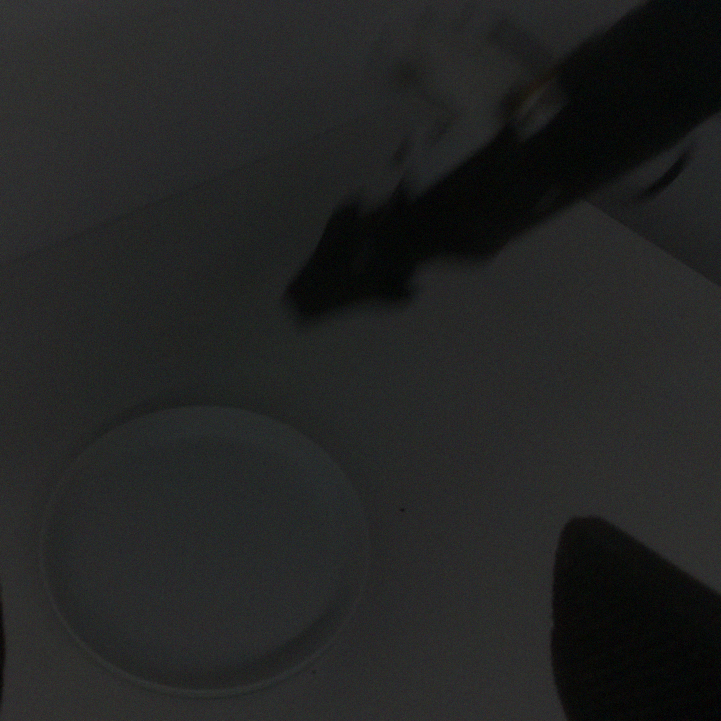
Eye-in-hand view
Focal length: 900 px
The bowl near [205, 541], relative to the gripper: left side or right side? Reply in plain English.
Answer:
Left, judging by the image.
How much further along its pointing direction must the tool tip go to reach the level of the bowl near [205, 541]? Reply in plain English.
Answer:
Approximately 36.9 cm.
